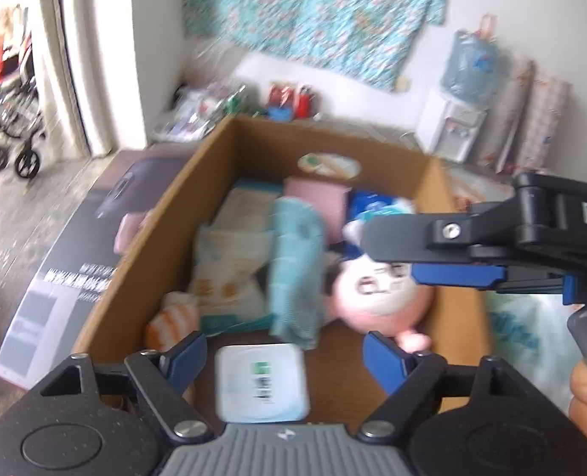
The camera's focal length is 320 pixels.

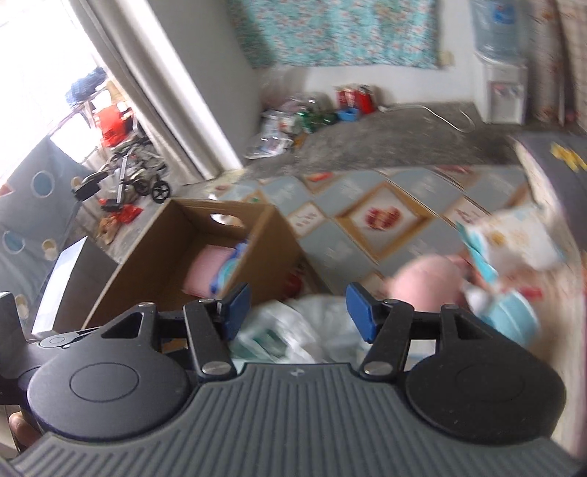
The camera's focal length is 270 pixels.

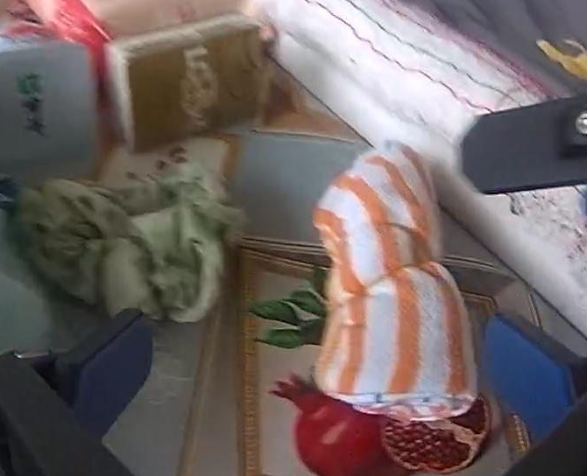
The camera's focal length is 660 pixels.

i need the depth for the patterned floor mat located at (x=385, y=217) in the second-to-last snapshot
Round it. Maybe 49 cm.
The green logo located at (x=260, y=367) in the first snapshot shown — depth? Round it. Maybe 22 cm.
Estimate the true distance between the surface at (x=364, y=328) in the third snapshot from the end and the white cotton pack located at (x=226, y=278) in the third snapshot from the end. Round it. approx 14 cm
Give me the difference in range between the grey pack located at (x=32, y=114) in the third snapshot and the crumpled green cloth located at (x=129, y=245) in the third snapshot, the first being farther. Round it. 5 cm more distance.
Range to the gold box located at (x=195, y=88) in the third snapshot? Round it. Close to 31 cm.
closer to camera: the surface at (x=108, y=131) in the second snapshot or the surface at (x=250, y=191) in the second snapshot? The surface at (x=250, y=191) in the second snapshot.
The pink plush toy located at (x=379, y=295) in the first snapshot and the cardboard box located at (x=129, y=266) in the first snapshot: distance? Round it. About 21 cm apart.
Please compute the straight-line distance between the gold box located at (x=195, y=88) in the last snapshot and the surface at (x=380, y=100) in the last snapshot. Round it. That's roughly 9 cm.
